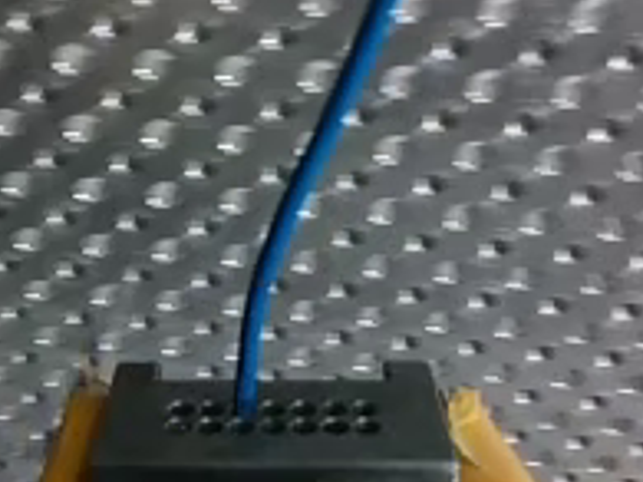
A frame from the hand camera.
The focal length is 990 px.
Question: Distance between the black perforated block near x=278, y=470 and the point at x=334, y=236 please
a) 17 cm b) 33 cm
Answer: a) 17 cm

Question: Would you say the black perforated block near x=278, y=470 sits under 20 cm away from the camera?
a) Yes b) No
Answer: a) Yes

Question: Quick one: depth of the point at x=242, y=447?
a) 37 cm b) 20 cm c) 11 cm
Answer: c) 11 cm

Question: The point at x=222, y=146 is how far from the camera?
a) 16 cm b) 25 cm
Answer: b) 25 cm

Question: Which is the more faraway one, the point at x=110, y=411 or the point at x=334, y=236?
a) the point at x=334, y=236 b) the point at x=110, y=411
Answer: a) the point at x=334, y=236

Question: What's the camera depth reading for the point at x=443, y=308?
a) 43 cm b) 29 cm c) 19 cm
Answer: b) 29 cm

